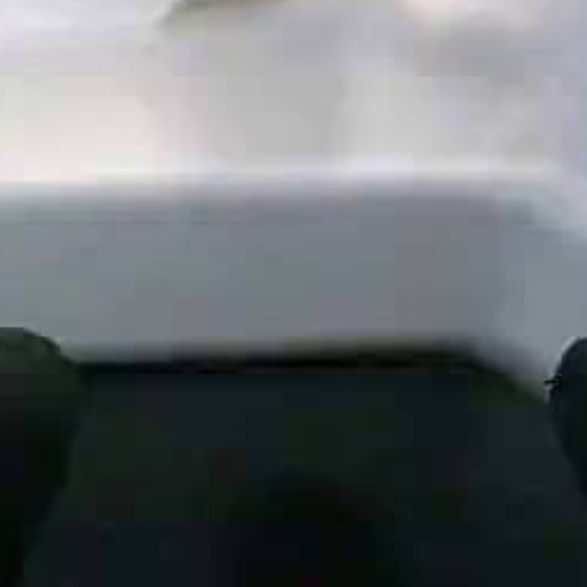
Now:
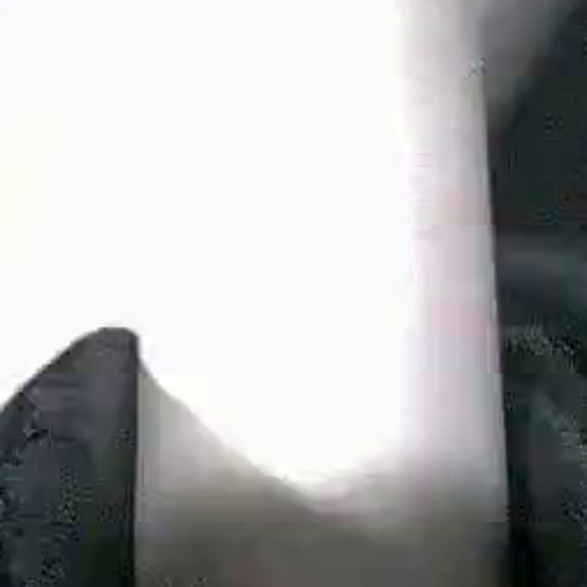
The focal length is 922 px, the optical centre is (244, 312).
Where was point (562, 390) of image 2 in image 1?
on the gripper
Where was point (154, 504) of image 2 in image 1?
out of view
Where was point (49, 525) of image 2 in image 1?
on the gripper
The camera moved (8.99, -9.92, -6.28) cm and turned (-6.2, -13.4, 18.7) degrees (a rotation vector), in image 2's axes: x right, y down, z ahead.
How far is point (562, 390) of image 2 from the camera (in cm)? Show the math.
In image 1: it moves with the camera, so can't triangulate
Estimated depth ≈ 8.8 cm
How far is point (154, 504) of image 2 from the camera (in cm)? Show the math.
In image 1: out of view, so can't triangulate
Estimated depth ≈ 8.8 cm
